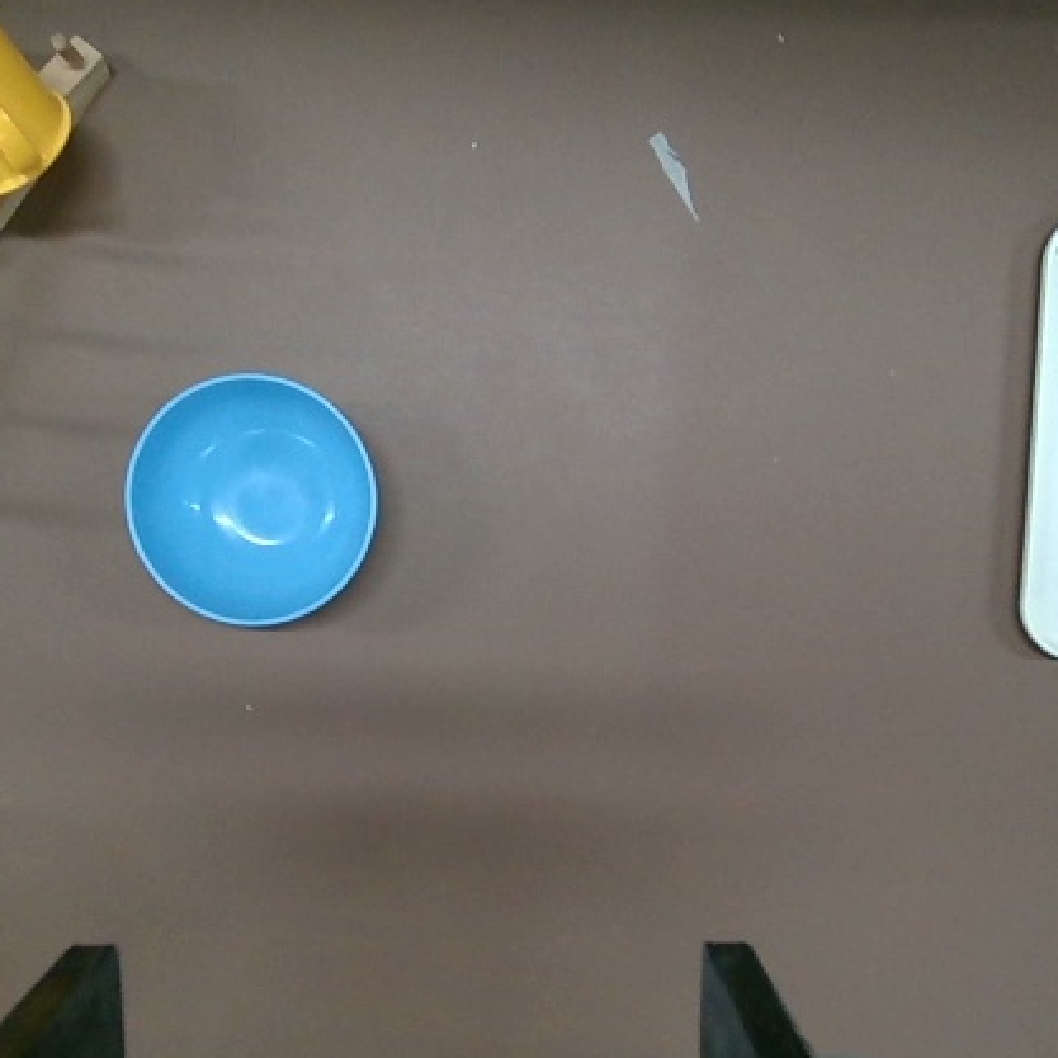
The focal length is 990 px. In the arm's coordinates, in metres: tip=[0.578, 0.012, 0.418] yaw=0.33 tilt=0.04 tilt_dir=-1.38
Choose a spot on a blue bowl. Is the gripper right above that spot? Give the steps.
Blue bowl: at (252, 493)
Spot straight below the gripper: (464, 609)
Offset right in the image ≈ -0.120 m
Offset up in the image ≈ 0.072 m
Image right, in the arm's axes = (cos(yaw), sin(yaw)) = (cos(0.33), sin(0.33)) = (0.946, 0.324)
Image up, in the arm's axes = (-sin(yaw), cos(yaw)) = (-0.324, 0.946)
Move = offset right * image right + offset up * image up = -0.120 * (0.946, 0.324) + 0.072 * (-0.324, 0.946) = (-0.137, 0.029) m
Target = tip + move = (0.578, 0.012) + (-0.137, 0.029) = (0.441, 0.041) m
Distance to move = sqrt((-0.137)^2 + 0.029^2) = 0.140 m
Lined up (within 0.02 m)? 0.140 >= 0.02, so no
